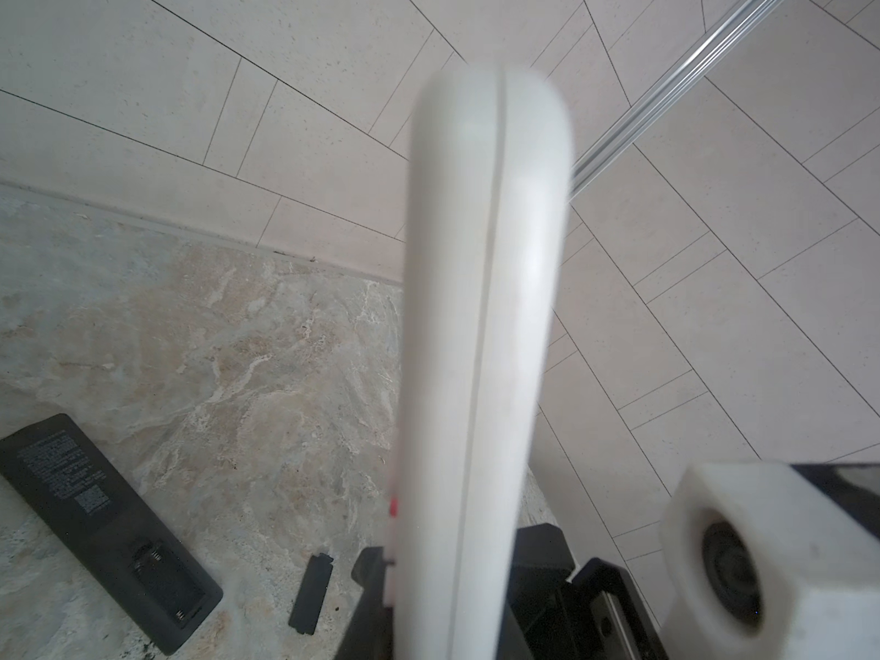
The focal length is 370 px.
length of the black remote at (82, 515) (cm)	17.8
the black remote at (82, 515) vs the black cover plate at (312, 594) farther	black cover plate
